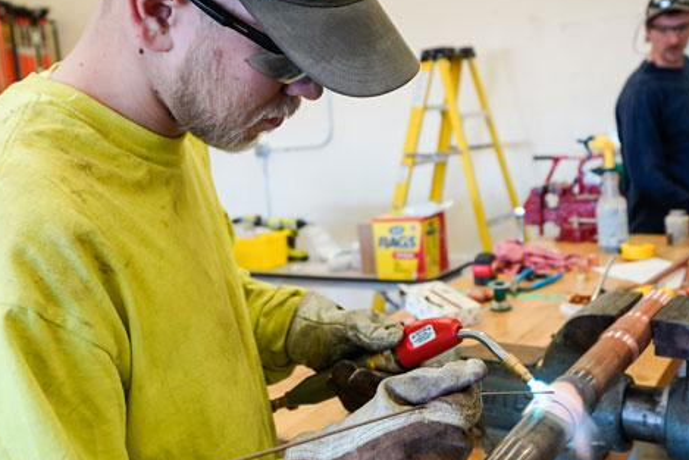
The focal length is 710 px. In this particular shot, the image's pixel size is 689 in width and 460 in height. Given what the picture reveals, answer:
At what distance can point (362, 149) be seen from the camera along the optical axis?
177 inches

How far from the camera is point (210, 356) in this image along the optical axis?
81cm

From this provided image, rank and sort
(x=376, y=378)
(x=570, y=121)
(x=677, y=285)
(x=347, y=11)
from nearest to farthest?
(x=347, y=11)
(x=376, y=378)
(x=677, y=285)
(x=570, y=121)

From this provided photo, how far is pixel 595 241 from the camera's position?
260cm

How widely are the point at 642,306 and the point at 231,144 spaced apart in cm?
58

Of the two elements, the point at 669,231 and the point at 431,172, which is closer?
the point at 669,231

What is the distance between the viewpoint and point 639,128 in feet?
8.71

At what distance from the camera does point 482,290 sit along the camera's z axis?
6.28 feet

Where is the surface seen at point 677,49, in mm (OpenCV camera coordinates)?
(1244, -674, 2669)

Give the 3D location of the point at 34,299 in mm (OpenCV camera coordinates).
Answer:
(-257, 57, 584)

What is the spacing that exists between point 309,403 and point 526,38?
3203mm

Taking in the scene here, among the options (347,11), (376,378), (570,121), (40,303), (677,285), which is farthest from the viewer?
(570,121)

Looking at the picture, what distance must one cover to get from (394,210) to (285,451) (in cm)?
269

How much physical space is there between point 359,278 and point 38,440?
2.41 m

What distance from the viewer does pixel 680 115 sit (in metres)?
2.67

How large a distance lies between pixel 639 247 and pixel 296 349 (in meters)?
1.46

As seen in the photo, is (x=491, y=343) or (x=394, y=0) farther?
(x=394, y=0)

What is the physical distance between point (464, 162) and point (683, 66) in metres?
1.22

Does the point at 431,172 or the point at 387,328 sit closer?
the point at 387,328

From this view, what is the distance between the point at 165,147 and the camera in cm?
83

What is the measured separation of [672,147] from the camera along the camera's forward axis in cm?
272

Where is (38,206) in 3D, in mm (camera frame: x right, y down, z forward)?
(-273, -21, 631)

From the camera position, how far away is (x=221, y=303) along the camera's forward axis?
877mm
